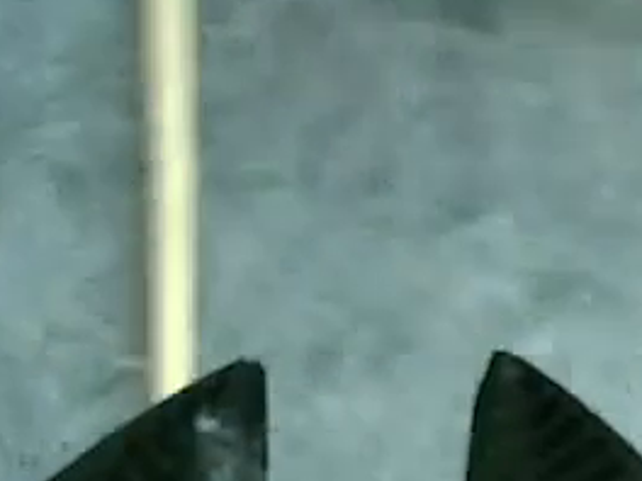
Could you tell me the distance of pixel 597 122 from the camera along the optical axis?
185mm

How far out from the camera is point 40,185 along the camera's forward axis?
0.597 ft

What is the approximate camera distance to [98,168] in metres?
0.182

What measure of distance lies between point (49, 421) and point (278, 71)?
7.2cm

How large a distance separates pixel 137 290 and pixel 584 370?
8.0 cm

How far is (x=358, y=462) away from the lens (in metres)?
0.197

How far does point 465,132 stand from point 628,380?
0.178 feet

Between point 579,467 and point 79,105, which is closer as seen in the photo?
point 579,467

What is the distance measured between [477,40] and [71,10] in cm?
6.7

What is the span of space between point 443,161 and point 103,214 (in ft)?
0.190

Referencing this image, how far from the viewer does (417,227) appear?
0.615ft

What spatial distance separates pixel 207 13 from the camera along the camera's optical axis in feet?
0.583

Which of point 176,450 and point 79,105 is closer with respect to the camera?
point 176,450

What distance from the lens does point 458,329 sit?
0.192 meters

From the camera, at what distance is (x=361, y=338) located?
0.191 metres

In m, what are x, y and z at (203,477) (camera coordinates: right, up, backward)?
(-0.012, -0.024, -0.114)

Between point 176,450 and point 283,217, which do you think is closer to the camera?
point 176,450

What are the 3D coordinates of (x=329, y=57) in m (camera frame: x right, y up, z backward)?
(0.001, 0.030, -0.181)

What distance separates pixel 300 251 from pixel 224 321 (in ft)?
0.059

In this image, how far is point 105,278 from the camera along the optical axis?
0.611ft

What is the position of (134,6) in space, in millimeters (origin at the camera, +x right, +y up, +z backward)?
(-30, 38, -177)
